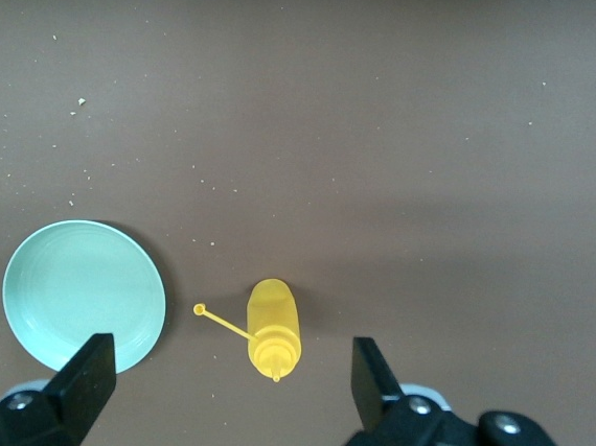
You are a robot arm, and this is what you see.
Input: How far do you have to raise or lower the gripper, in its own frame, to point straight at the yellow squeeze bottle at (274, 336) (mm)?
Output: Down: 82 mm
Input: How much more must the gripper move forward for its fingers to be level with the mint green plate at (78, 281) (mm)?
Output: 332 mm
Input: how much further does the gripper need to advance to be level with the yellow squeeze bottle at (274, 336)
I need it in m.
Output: 0.176 m
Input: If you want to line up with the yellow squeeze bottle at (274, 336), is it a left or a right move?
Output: Right
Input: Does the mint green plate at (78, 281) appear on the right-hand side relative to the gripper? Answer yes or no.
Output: No
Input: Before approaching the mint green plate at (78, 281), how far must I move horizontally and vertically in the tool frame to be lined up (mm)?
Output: Left: 216 mm / down: 84 mm
